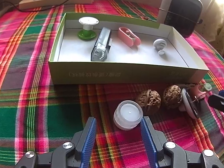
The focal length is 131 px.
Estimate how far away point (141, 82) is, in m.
0.173
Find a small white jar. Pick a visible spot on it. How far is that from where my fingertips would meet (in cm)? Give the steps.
Where the fingertips would meet: at (118, 120), depth ~ 13.1 cm
Small white jar: at (128, 114), depth ~ 12.3 cm
Forward = object depth - fingertip depth = 12.3 - 13.1 = -0.8 cm
Right of the fingertips ~ 1.0 cm
Down from the fingertips ~ -0.8 cm
Total distance = sqrt(forward**2 + right**2 + down**2) = sqrt((-0.8)**2 + 1.0**2 + (-0.8)**2) = 1.5 cm
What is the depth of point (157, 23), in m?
0.256
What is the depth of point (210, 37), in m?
0.624
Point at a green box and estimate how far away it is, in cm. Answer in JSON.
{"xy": [127, 73], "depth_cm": 15.2}
